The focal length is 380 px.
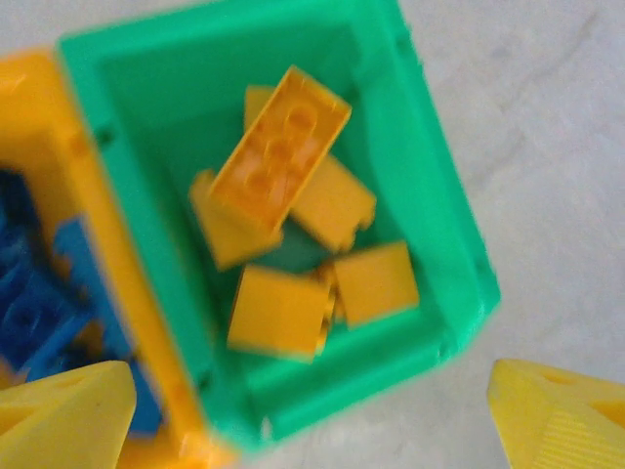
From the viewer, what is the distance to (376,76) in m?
0.160

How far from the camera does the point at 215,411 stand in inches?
5.18

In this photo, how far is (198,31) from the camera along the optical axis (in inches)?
5.25

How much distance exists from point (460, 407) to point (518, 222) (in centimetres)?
12.0

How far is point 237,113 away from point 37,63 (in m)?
0.094

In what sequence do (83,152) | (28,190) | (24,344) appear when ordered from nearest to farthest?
(83,152) → (24,344) → (28,190)

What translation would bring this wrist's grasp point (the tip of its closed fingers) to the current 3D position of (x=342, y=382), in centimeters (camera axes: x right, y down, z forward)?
(1.6, 3.2, 8.3)

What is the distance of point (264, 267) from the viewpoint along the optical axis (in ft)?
0.681

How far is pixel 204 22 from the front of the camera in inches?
5.22

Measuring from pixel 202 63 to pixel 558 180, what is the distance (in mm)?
224

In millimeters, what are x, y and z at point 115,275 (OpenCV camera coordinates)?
(-64, 13, 127)

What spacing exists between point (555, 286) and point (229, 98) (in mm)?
228

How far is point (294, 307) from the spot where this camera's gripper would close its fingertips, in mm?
74

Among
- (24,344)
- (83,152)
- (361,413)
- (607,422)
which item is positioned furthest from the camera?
(361,413)

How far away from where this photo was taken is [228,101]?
18.7 centimetres

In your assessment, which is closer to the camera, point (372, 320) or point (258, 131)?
point (258, 131)

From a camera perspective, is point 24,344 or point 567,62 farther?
point 567,62

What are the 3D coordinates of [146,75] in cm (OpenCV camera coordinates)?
(-6.0, -6.0, 14.3)

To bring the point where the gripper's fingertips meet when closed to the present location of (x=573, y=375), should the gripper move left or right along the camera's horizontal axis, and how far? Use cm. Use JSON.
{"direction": "right", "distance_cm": 5.4}

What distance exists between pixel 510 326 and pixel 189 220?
202 millimetres

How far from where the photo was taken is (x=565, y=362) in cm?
24.5

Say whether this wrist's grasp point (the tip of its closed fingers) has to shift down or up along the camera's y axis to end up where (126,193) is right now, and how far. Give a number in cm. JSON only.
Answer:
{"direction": "up", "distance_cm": 4.9}

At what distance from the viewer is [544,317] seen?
0.795 feet

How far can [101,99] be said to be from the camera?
0.125 m

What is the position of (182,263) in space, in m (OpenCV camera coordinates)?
(-0.045, 0.010, 0.137)

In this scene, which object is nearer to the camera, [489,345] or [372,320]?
[372,320]

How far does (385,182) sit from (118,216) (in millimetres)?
117
